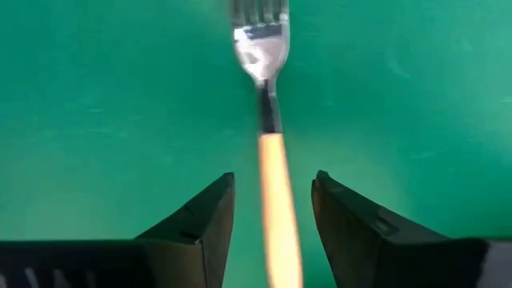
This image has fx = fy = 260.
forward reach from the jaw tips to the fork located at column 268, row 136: 4 centimeters
